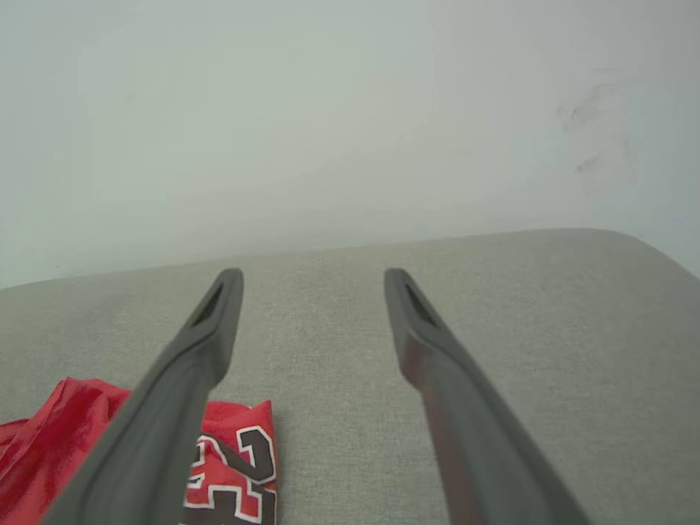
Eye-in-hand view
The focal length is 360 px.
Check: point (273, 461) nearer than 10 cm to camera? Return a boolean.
false
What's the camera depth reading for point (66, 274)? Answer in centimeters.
~79.5 cm
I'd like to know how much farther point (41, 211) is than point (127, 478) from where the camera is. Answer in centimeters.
~65.4 cm
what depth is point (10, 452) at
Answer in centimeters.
~20.9 cm
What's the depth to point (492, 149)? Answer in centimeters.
~60.8 cm
